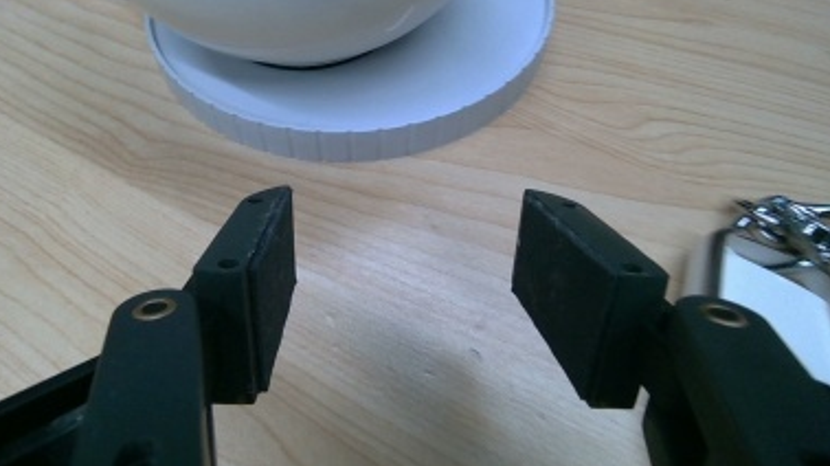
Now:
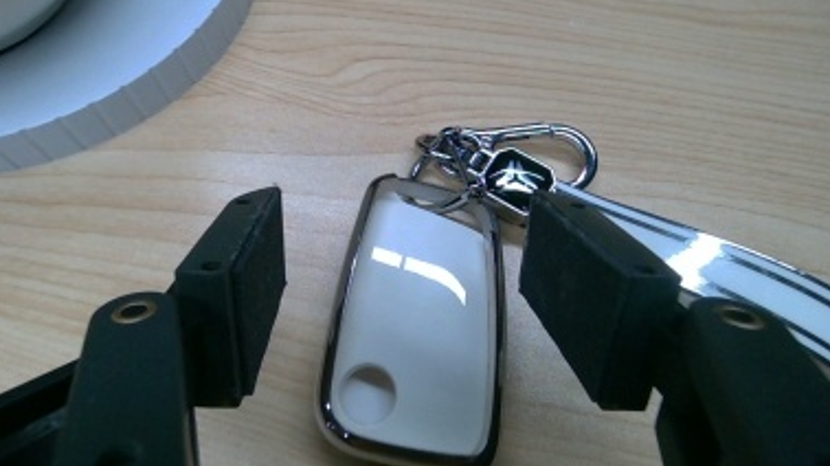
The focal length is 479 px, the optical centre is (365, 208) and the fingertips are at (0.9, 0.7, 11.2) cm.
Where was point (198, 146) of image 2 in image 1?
[511, 170]
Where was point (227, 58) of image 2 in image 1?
[527, 97]
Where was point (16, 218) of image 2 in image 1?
[352, 204]
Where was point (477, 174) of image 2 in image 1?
[818, 246]
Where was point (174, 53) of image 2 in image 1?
[506, 86]
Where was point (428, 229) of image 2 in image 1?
[772, 287]
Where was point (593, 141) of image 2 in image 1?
out of view
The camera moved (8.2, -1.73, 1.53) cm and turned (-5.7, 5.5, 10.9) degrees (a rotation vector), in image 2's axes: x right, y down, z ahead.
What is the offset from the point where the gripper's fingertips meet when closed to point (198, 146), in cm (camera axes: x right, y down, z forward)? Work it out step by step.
In image 1: (511, 170)
Lens distortion: small
Corrected for the turn = (511, 170) rotated by (5.7, -5.5, -10.9) degrees = (450, 101)
Shift in x = 450 - 198 = 252 px
Pixels from centre = 450 - 365 = 85 px
Depth = (focal length * move right - pixels from centre * move ahead) / shift = (479 * 8.2 - 85 * 1.53) / 252 = (3927.8 - 130.05) / 252 = 3797.75 / 252 = 15.1 cm
Right of the camera = (x - centre x) * depth / focal length = (198 - 365) * 15.1 / 479 = -5.3 cm
Down from the camera = (y - centre y) * depth / focal length = (146 - 208) * 15.1 / 479 = -2.0 cm
From the fingertips = (right, down, depth) - fingertips = (-5.3, -2.0, 15.1) - (0.9, 0.7, 11.2) = (-6.2, -2.7, 3.9) cm
Between the fingers? no
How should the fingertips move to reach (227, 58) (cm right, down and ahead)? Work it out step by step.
In image 1: (527, 97)
Lens distortion: small
Corrected for the turn = (527, 97) rotated by (5.7, -5.5, -10.9) degrees = (453, 24)
Shift in x = 453 - 227 = 226 px
Pixels from centre = 453 - 365 = 88 px
Depth = (focal length * move right - pixels from centre * move ahead) / shift = (479 * 8.2 - 88 * 1.53) / 226 = (3927.8 - 134.64) / 226 = 3793.16 / 226 = 16.8 cm
Right of the camera = (x - centre x) * depth / focal length = (227 - 365) * 16.8 / 479 = -4.8 cm
Down from the camera = (y - centre y) * depth / focal length = (58 - 208) * 16.8 / 479 = -5.3 cm
From the fingertips = (right, down, depth) - fingertips = (-4.8, -5.3, 16.8) - (0.9, 0.7, 11.2) = (-5.7, -6.0, 5.6) cm
Between the fingers? no
